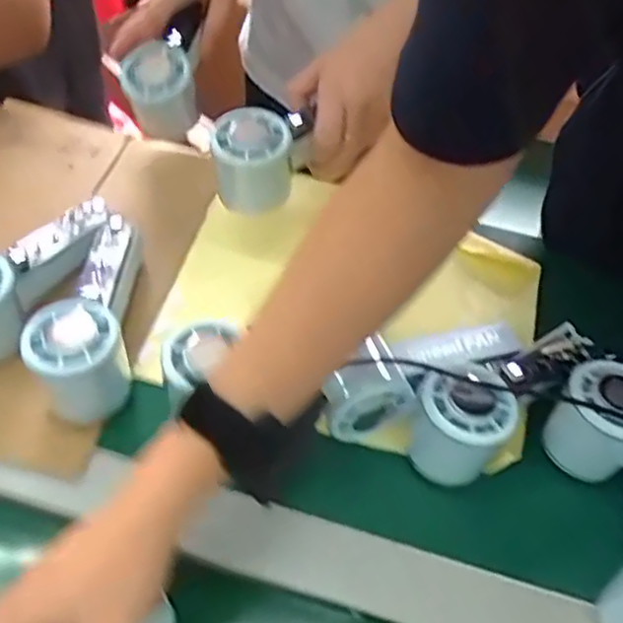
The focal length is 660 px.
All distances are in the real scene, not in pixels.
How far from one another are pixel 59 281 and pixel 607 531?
409 millimetres

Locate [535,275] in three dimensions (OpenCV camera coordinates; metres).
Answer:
(0.181, -0.029, 0.533)

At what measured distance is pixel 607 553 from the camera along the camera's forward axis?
0.394 meters

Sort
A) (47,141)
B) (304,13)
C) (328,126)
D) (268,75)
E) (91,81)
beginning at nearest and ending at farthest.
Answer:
(328,126)
(47,141)
(304,13)
(268,75)
(91,81)

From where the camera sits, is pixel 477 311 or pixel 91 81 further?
pixel 91 81

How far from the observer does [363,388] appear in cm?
40.1

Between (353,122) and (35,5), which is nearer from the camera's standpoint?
(353,122)

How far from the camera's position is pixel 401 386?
40.6 cm

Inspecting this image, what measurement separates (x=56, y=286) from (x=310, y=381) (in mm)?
250

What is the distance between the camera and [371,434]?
428mm

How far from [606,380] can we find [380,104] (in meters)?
0.256

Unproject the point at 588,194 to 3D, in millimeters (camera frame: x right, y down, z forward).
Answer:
(217, -92, 516)

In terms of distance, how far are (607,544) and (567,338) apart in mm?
138

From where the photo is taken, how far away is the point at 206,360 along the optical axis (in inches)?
15.57

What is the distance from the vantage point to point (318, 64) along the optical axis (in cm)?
49.5

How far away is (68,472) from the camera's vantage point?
16.58 inches

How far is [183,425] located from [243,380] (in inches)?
1.43

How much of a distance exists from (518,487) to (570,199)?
241 mm

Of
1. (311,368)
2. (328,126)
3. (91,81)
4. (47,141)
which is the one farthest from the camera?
(91,81)

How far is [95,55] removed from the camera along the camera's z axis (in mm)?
989

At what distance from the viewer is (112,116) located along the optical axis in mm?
1106

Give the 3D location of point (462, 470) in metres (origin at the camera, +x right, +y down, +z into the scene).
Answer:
(0.095, 0.100, 0.411)

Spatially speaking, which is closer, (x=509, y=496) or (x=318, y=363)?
(x=318, y=363)
